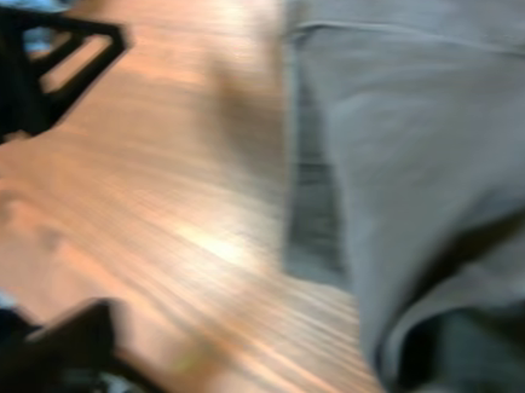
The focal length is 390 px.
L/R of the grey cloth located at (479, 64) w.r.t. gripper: right
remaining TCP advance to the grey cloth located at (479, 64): 16.9 cm
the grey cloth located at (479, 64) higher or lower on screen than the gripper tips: higher
